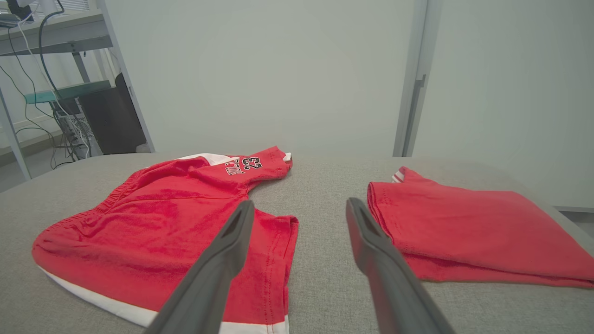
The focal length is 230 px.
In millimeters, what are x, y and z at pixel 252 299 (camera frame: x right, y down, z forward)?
(-39, 102, 201)

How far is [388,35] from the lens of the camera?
68.0 cm

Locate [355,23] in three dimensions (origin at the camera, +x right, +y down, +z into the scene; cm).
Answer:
(17.6, -48.7, 68.0)

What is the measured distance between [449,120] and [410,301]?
86.9 centimetres

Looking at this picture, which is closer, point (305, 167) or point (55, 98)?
point (305, 167)

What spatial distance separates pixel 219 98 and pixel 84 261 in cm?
73.6

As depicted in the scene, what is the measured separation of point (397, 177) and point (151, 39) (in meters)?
0.94

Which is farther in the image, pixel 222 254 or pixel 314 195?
pixel 314 195

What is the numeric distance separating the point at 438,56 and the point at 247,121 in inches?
26.00

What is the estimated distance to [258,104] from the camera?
2.732 feet

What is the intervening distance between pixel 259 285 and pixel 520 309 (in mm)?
233

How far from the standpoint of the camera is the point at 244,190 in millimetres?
355

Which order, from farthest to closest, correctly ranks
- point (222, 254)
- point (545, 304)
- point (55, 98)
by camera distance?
point (55, 98) → point (545, 304) → point (222, 254)

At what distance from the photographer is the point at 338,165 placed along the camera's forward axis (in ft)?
1.48

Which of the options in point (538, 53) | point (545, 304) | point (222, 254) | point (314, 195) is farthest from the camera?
point (538, 53)

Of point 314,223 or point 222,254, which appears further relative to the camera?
point 314,223

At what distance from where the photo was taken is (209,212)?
307 mm

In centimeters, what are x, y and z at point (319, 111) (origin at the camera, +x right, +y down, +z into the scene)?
(8.0, -26.0, 80.6)

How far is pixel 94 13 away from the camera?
2.485ft

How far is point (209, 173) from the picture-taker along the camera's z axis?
1.259ft

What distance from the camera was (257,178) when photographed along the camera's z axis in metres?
0.38

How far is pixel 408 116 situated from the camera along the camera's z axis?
76.9 centimetres

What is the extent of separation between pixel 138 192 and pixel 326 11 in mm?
713
